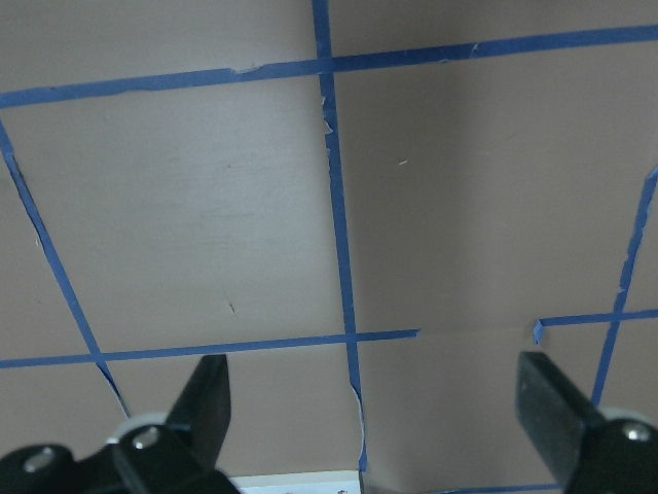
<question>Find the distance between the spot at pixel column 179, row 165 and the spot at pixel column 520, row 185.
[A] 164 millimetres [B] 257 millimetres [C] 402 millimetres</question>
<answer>B</answer>
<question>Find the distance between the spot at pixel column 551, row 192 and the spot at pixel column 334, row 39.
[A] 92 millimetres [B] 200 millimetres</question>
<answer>B</answer>
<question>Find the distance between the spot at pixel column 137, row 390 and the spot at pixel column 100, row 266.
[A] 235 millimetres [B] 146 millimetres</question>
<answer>B</answer>
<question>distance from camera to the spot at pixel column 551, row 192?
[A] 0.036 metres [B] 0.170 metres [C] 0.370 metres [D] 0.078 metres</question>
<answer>C</answer>
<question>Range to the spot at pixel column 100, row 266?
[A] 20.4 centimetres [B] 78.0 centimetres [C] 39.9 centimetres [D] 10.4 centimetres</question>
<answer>C</answer>
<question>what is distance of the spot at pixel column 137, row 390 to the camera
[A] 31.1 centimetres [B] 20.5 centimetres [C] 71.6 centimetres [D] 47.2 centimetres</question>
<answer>D</answer>
